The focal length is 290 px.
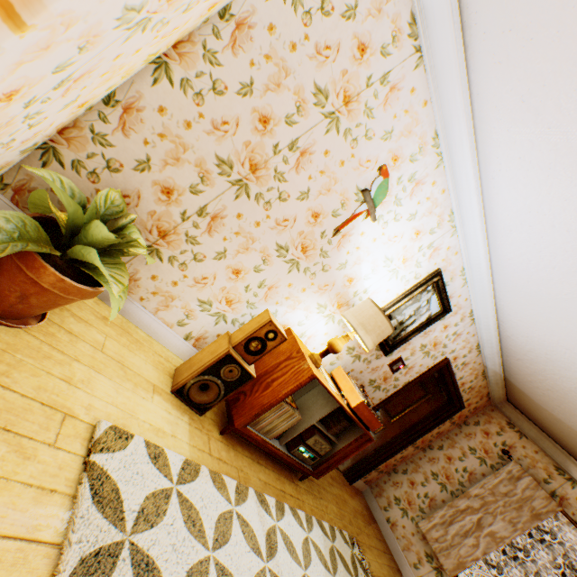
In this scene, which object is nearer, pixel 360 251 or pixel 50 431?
pixel 50 431

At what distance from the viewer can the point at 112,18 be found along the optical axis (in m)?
0.82

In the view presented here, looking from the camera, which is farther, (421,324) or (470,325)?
(470,325)

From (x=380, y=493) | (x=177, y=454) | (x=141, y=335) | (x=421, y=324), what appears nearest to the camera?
(x=177, y=454)

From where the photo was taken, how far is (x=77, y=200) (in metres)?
1.41

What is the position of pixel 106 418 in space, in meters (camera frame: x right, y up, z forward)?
(-1.01, -0.72, 1.60)

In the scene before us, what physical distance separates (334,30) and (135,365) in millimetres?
2616

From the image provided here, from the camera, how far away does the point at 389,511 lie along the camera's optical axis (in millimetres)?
5152

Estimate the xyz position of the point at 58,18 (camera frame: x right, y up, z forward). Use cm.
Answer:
(-51, 60, 64)

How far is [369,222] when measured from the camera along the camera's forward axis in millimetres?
2623

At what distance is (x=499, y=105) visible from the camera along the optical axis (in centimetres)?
205

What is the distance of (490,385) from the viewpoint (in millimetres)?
4980

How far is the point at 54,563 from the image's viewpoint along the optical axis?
1.03 m

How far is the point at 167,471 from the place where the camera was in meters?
1.68

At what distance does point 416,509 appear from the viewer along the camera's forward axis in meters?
4.98

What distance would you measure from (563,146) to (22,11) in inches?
105

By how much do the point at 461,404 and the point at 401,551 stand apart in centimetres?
258

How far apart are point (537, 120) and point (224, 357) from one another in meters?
2.72

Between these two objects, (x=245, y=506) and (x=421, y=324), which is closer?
(x=245, y=506)

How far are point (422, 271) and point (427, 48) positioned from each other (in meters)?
1.94

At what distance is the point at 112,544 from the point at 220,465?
1.08m

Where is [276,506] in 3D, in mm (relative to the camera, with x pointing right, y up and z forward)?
(-106, -1893, 2508)

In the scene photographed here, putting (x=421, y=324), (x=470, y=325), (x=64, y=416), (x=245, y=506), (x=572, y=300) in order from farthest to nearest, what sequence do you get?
(x=470, y=325)
(x=421, y=324)
(x=572, y=300)
(x=245, y=506)
(x=64, y=416)
